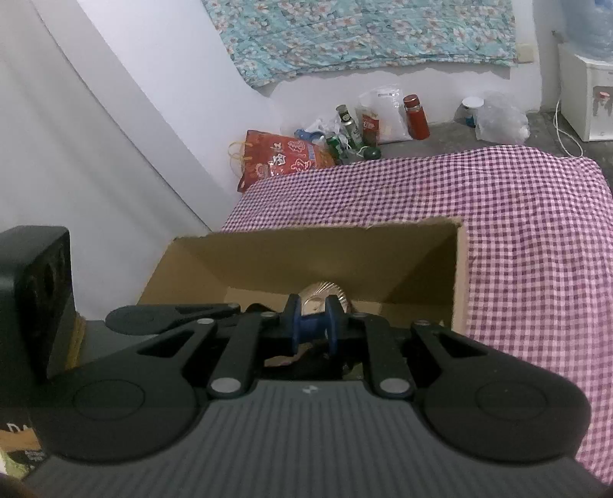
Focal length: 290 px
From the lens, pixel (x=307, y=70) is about 117.2 cm away.
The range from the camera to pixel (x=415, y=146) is 117.7 cm.
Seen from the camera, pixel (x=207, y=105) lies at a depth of 102.6 cm.
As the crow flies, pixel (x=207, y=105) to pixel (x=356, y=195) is 93.3 cm.
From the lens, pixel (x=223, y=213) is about 121.7 cm away.
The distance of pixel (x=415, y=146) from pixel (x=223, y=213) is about 90.2 cm.
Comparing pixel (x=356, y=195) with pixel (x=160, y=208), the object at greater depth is pixel (x=160, y=208).
